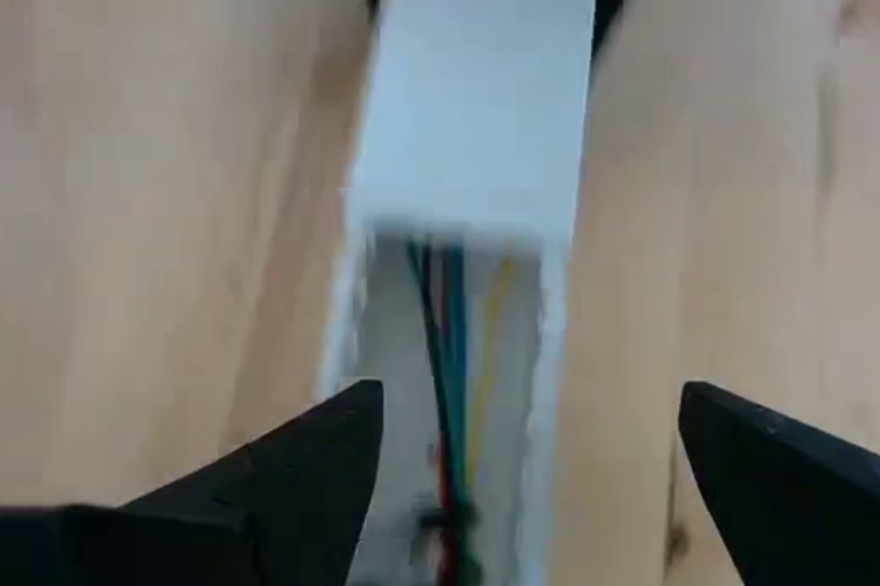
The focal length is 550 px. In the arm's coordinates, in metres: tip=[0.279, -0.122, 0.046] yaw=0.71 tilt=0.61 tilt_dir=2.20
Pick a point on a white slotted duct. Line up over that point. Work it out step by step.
White slotted duct: at (470, 117)
Spot straight below the gripper: (489, 420)
Gap right in the picture ~ -0.009 m
Gap up in the picture ~ 0.068 m
Picture right, in the arm's axes = (cos(yaw), sin(yaw)) = (cos(0.71), sin(0.71)) = (0.758, 0.652)
Picture up, in the arm's axes = (-sin(yaw), cos(yaw)) = (-0.652, 0.758)
Move = gap right * picture right + gap up * picture up = -0.009 * (0.758, 0.652) + 0.068 * (-0.652, 0.758) = (-0.051, 0.046) m
Target = tip + move = (0.279, -0.122) + (-0.051, 0.046) = (0.228, -0.076) m
Distance to move = sqrt((-0.051)**2 + 0.046**2) = 0.069 m
Lined up already (within 0.02 m)? 0.069 >= 0.02, so no
